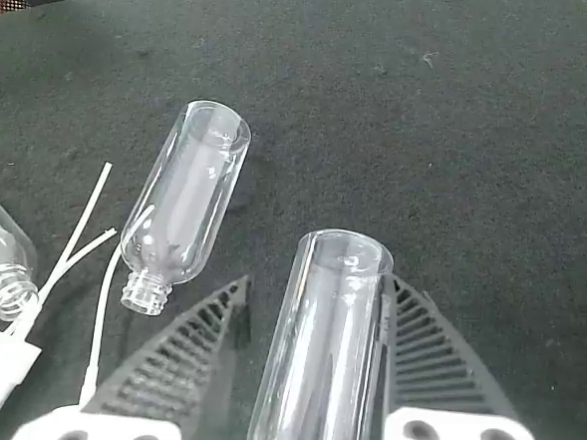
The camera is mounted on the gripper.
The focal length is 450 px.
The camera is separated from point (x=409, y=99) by 26cm.
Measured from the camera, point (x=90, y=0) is 36cm away.
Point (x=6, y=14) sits 37cm from the camera.
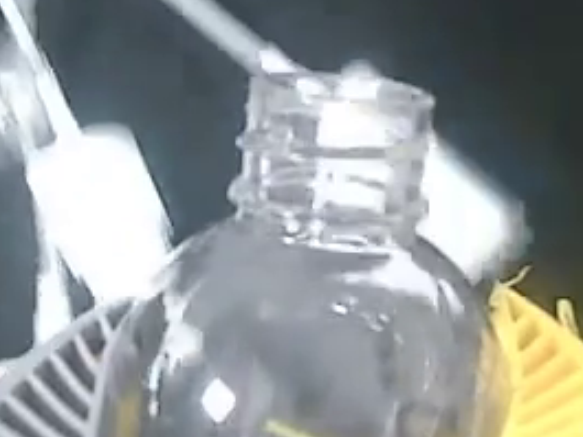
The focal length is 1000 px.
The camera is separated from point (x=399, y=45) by 23cm.
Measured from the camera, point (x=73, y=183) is 24cm away.
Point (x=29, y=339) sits 23cm from the camera.
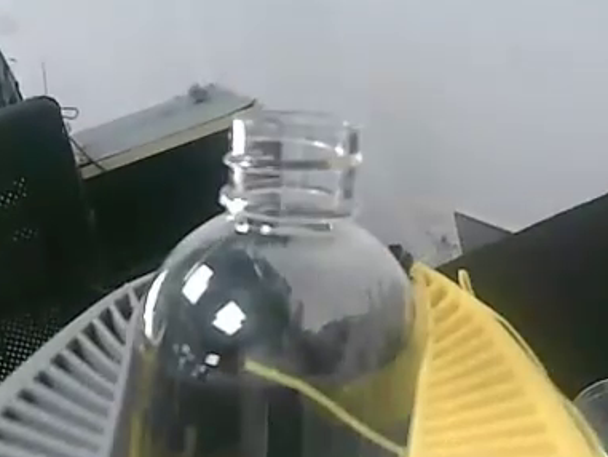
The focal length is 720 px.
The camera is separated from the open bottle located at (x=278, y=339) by 10cm.
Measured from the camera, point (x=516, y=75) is 101cm away.
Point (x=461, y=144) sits 119cm from the camera.
